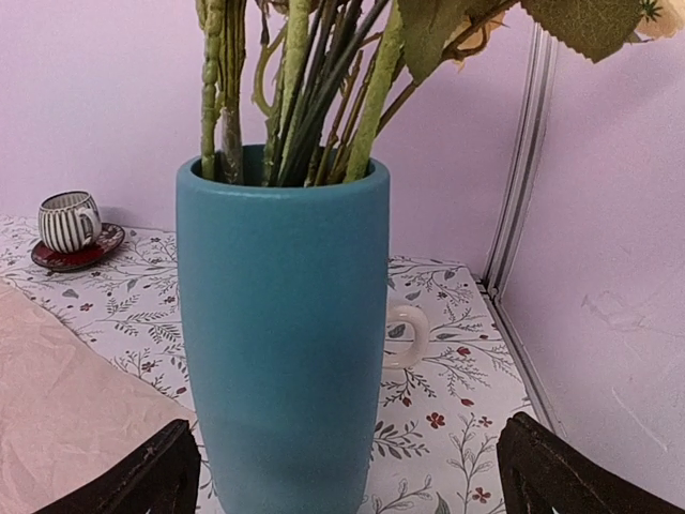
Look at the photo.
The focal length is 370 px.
**Depth of the spot at (241,453) from the viewer? Tell me briefly.**
It's roughly 12.7 centimetres from the lens.

**what's the real distance the spot at (489,144) to the spot at (593,168)
Tell me briefly.**
Looks like 17.8 centimetres.

**Depth to the spot at (267,371), please. Tell me briefly.**
The camera is 10.8 centimetres from the spot at (267,371).

**Which of the two, the spot at (489,144) or the spot at (620,407), is further from the camera? Tell me briefly.**
The spot at (489,144), it's more distant.

